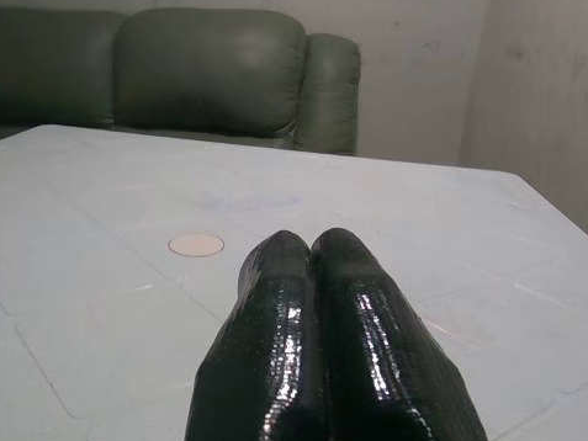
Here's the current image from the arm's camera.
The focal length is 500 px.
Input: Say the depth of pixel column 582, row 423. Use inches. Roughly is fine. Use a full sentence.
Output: Looking through the camera, pixel column 582, row 423 is about 10 in away.
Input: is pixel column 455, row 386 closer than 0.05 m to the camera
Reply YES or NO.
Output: NO
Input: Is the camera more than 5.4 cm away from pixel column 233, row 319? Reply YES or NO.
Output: YES
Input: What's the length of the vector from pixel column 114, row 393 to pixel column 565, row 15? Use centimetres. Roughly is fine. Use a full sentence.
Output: A straight line from pixel column 114, row 393 to pixel column 565, row 15 would be 114 cm long.
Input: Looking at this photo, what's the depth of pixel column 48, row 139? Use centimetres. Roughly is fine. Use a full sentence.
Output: Looking through the camera, pixel column 48, row 139 is about 81 cm away.
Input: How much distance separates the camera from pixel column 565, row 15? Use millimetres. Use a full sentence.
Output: From the lens, pixel column 565, row 15 is about 1049 mm away.
